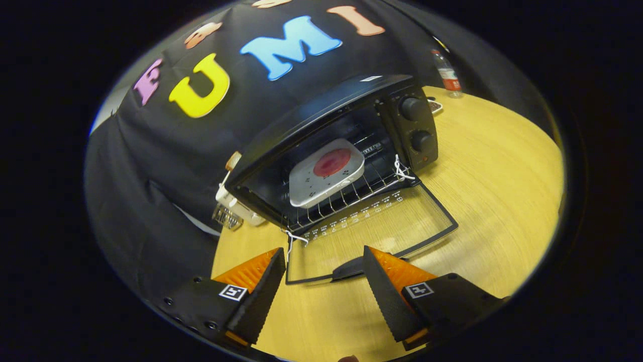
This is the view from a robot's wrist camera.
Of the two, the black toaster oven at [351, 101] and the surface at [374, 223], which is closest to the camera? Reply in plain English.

The nearer one is the black toaster oven at [351, 101].

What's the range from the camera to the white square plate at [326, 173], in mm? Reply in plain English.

I'd estimate 305 mm.

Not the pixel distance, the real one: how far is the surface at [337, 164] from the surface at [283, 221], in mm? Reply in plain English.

It comes to 163 mm.

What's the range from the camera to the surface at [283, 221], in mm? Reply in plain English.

Approximately 288 mm.

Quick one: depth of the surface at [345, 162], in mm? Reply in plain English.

Close to 302 mm.

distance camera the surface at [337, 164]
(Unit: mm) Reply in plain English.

It's roughly 308 mm from the lens.

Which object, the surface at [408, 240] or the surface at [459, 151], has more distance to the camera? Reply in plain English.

I think the surface at [459, 151].

